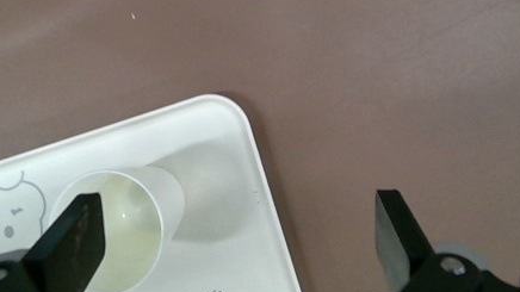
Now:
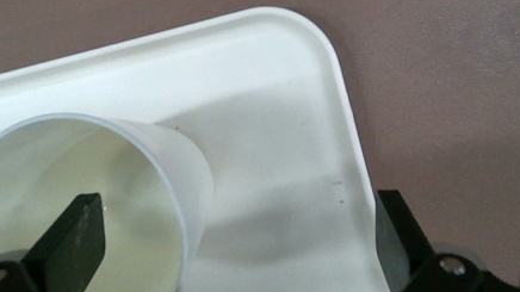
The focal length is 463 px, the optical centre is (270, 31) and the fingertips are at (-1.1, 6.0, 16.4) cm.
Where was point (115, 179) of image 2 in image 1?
[130, 200]
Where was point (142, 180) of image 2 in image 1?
[143, 199]
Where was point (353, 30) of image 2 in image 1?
[260, 101]
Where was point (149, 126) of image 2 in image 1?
[144, 168]
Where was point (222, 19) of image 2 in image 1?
[182, 103]
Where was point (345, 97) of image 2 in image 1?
[254, 144]
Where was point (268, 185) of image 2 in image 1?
[216, 195]
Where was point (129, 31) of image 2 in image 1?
[128, 111]
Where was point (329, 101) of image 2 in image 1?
[247, 147]
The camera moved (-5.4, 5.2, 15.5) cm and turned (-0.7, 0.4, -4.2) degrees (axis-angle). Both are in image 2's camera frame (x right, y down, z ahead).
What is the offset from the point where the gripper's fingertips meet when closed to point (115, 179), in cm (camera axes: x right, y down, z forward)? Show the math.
In image 1: (130, 200)
Lens distortion: small
With the camera's turn undone = (130, 200) rotated by (0.7, -0.4, 4.2) degrees = (115, 183)
Disparity in y = 183 - 179 = 4 px, too small to triangulate
Depth by eye ≈ 21.1 cm
Right of the camera = (x - centre x) * depth / focal length = (115 - 270) * 21.1 / 463 = -7.1 cm
Down from the camera = (y - centre y) * depth / focal length = (179 - 31) * 21.1 / 463 = 6.7 cm
From the fingertips = (right, down, depth) - fingertips = (-7.1, 6.7, 21.1) - (-1.1, 6.0, 16.4) = (-6.0, 0.7, 4.7) cm
Would closing now pinch that exact spot? no
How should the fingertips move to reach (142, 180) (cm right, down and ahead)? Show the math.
In image 1: (143, 199)
Lens distortion: small
With the camera's turn undone = (143, 199) rotated by (0.7, -0.4, 4.2) degrees = (128, 183)
Disparity in x = 128 - 142 = -14 px
Pixels from centre = 128 - 270 = -142 px
Depth = (focal length * move right - pixels from centre * move ahead) / disparity = (463 * (-5.4) - (-142) * 15.5) / (-14) = (-2500.2 - (-2201)) / (-14) = -299.2 / (-14) = 21.4 cm
Right of the camera = (x - centre x) * depth / focal length = (142 - 270) * 21.4 / 463 = -5.9 cm
Down from the camera = (y - centre y) * depth / focal length = (180 - 31) * 21.4 / 463 = 6.9 cm
From the fingertips = (right, down, depth) - fingertips = (-5.9, 6.9, 21.4) - (-1.1, 6.0, 16.4) = (-4.8, 0.9, 5.0) cm
Would closing now pinch that exact spot? no
